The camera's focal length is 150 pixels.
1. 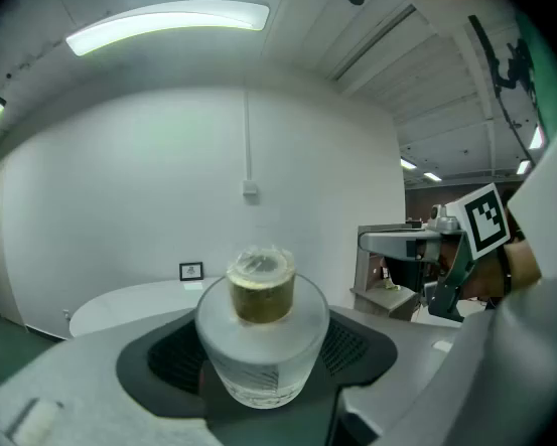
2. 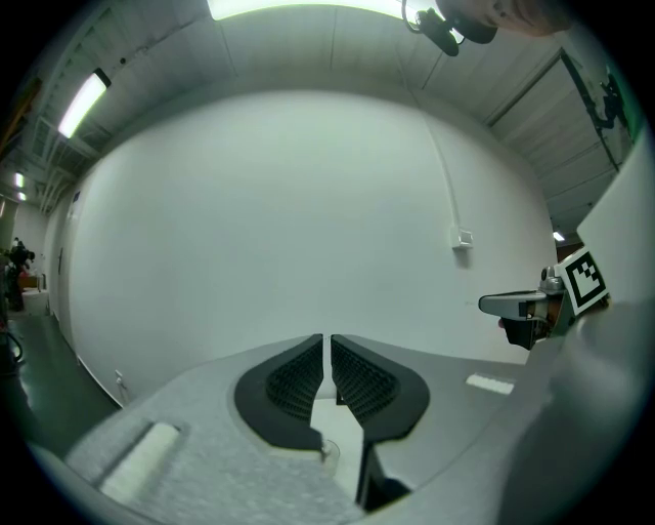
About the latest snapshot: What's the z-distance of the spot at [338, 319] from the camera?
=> 18.4 inches
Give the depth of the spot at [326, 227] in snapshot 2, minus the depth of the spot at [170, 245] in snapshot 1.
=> -12.4 inches
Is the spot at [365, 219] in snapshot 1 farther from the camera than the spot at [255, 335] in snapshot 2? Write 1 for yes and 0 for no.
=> 1
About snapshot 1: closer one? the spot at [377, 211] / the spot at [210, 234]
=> the spot at [210, 234]
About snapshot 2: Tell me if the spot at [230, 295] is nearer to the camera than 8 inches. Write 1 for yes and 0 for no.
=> 0
